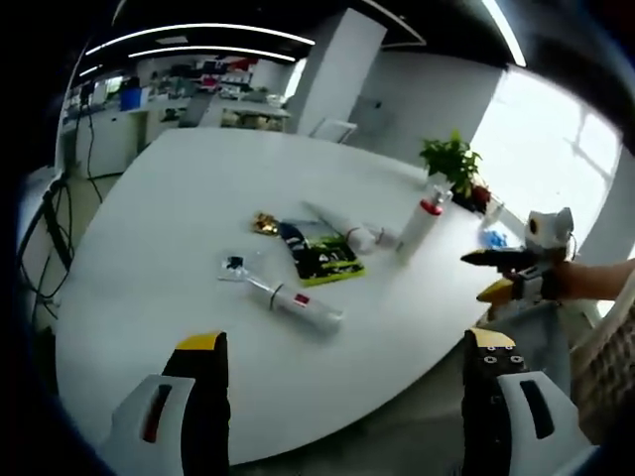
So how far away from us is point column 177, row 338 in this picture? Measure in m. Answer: Around 0.154 metres.
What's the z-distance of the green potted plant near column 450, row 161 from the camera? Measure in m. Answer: About 0.906 metres from the camera.
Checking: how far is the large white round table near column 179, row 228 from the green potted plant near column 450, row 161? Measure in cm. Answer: It comes to 112.2 centimetres.
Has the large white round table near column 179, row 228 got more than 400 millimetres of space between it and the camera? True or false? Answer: False.
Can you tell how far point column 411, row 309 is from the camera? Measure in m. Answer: It's 0.309 metres away.
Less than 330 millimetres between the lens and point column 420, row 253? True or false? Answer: False.
